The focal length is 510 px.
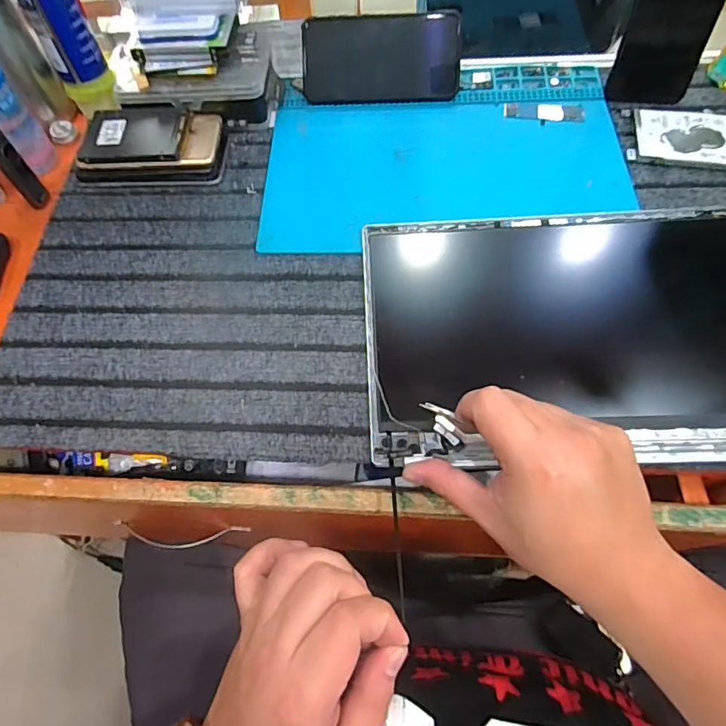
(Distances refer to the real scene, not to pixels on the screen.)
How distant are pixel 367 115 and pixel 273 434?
1.167 feet

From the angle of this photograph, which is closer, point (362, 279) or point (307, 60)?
point (362, 279)

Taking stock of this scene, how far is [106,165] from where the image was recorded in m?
0.475

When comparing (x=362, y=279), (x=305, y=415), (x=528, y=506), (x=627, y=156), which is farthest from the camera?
(x=627, y=156)

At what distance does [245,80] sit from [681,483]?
516 millimetres

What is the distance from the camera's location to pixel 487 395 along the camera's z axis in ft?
0.992

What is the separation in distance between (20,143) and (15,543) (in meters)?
0.974

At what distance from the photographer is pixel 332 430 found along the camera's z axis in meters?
0.386

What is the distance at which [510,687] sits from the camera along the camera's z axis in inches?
14.76

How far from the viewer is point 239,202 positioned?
484 mm

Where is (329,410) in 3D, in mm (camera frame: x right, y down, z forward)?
(-28, 36, 393)

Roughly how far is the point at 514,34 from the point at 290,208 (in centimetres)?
34.9

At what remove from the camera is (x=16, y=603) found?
105.2 cm

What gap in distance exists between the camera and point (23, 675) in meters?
1.006

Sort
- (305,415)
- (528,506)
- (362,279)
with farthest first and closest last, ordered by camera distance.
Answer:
(362,279), (305,415), (528,506)

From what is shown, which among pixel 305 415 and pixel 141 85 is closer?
pixel 305 415

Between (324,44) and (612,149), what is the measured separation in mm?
303

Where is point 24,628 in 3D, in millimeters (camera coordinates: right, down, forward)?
(-716, 557, 1040)

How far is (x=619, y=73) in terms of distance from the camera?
0.517 m

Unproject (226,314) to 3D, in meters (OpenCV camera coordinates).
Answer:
(-0.121, -0.043, 0.432)

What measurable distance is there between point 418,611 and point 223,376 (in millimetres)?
327

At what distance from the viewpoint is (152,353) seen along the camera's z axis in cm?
41.6

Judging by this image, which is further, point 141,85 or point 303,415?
point 141,85
